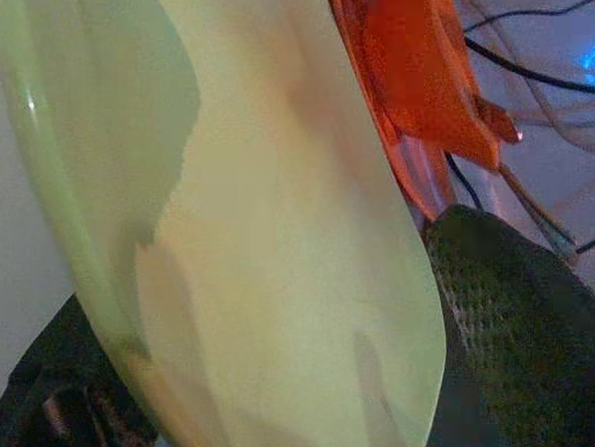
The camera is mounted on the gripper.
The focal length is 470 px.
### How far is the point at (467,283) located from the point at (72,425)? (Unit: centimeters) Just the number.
6.7

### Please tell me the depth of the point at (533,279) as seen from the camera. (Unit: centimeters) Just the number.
7.2

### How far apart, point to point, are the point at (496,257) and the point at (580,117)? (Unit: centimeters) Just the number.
47.9

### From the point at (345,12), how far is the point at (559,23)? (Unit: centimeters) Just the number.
27.9

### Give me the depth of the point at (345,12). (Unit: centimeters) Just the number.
27.9

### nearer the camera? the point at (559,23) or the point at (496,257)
point at (496,257)

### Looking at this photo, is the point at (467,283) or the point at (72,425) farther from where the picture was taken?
point at (467,283)

